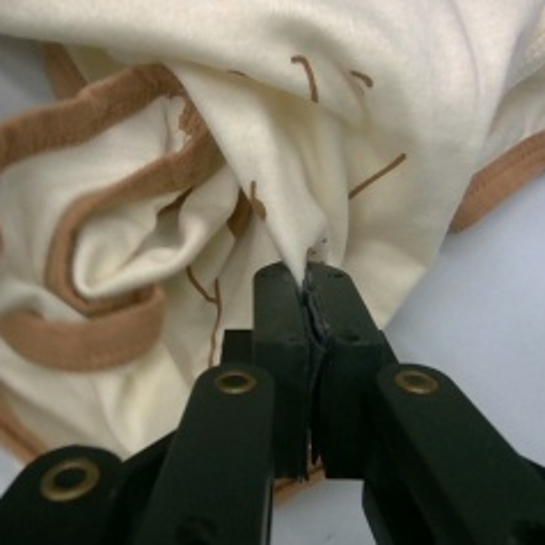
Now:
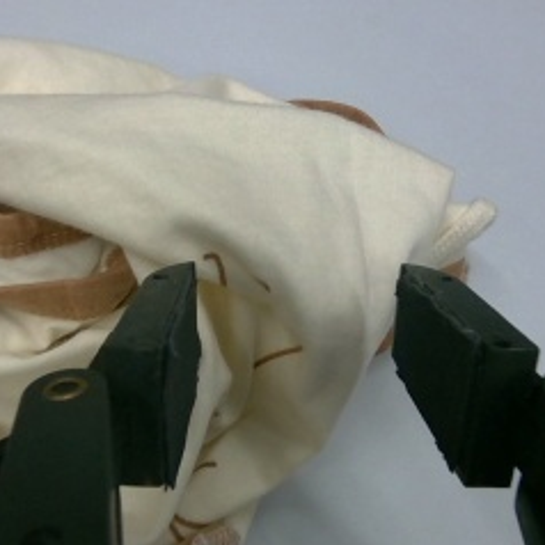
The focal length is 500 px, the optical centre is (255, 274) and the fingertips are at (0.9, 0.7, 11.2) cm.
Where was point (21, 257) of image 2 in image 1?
[95, 137]
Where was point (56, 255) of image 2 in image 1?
[126, 129]
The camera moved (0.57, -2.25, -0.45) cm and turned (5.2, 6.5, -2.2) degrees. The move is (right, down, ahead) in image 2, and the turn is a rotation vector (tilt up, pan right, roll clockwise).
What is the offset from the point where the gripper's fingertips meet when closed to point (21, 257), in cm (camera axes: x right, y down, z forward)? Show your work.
In image 1: (95, 137)
Lens distortion: small
Corrected for the turn = (95, 137) rotated by (-5.2, -6.5, 2.2) degrees = (39, 173)
Disparity in y = 173 - 257 = -84 px
Pixels from centre = 173 - 274 = -101 px
Depth = (focal length * move down - pixels from centre * move ahead) / disparity = (500 * (-2.25) - (-101) * (-0.45)) / (-84) = (-1125 - 45.45) / (-84) = -1170.45 / (-84) = 13.9 cm
Right of the camera = (x - centre x) * depth / focal length = (21 - 255) * 13.9 / 500 = -6.5 cm
Down from the camera = (y - centre y) * depth / focal length = (257 - 274) * 13.9 / 500 = -0.5 cm
Offset = (right, down, depth) - fingertips = (-6.5, -0.5, 13.9) - (0.9, 0.7, 11.2) = (-7.4, -1.2, 2.7) cm
Between the fingers? no
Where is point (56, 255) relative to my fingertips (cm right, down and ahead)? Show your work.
In image 1: (126, 129)
Lens distortion: small
Corrected for the turn = (126, 129) rotated by (-5.2, -6.5, 2.2) degrees = (72, 167)
Disparity in y = 167 - 255 = -88 px
Pixels from centre = 167 - 274 = -107 px
Depth = (focal length * move down - pixels from centre * move ahead) / disparity = (500 * (-2.25) - (-107) * (-0.45)) / (-88) = (-1125 - 48.15) / (-88) = -1173.15 / (-88) = 13.3 cm
Right of the camera = (x - centre x) * depth / focal length = (56 - 255) * 13.3 / 500 = -5.3 cm
Down from the camera = (y - centre y) * depth / focal length = (255 - 274) * 13.3 / 500 = -0.5 cm
Offset = (right, down, depth) - fingertips = (-5.3, -0.5, 13.3) - (0.9, 0.7, 11.2) = (-6.2, -1.2, 2.1) cm
Between the fingers? no
